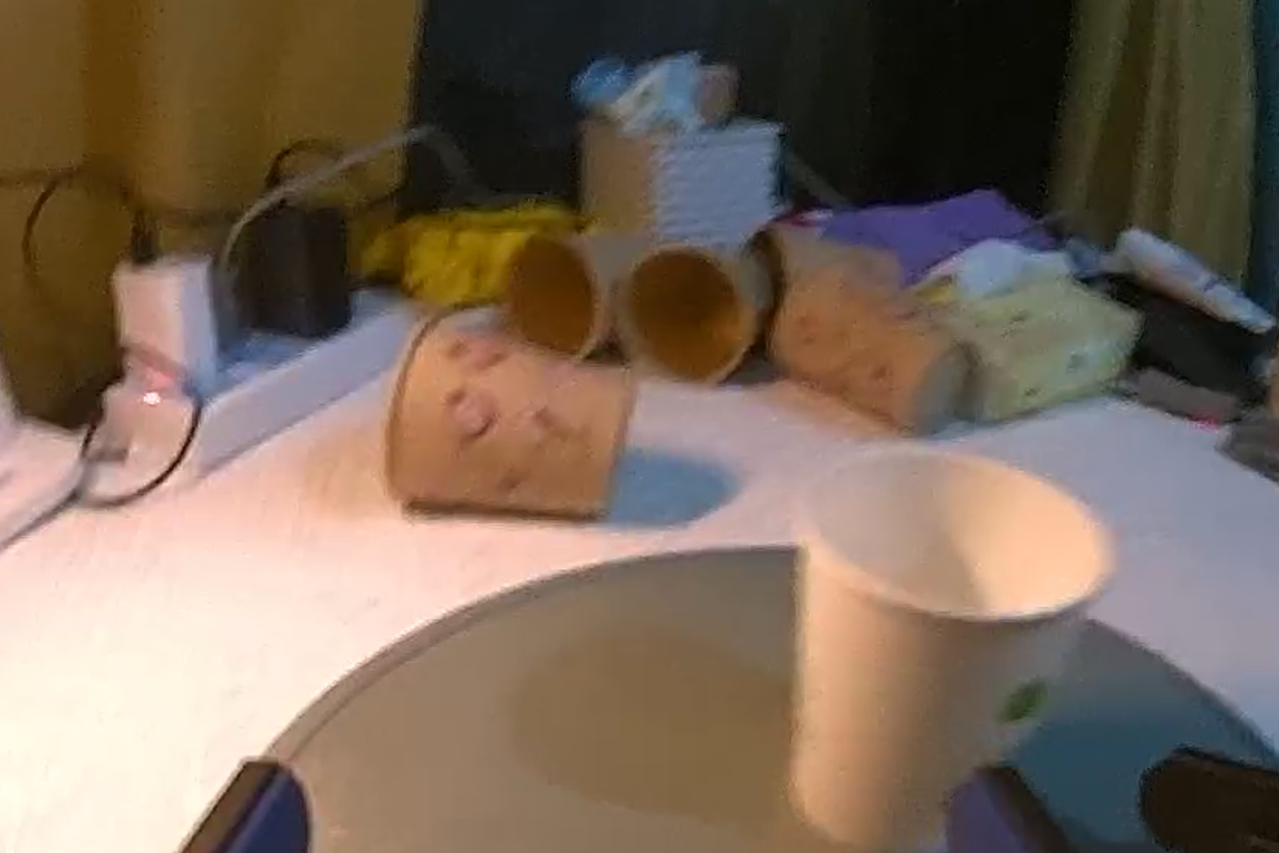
depth from camera, the brown paper cup at pixel (502, 428) vs the white basket at pixel (708, 189): closer
Left/right direction to push the white cup at pixel (949, 573) to the brown paper cup at pixel (502, 428): left.
In this photo, the way the white basket at pixel (708, 189) must go, left or right, to reach the brown paper cup at pixel (502, 428) is left.
the depth move for the white basket at pixel (708, 189) to reach the white cup at pixel (949, 573), relative to the camera, is closer
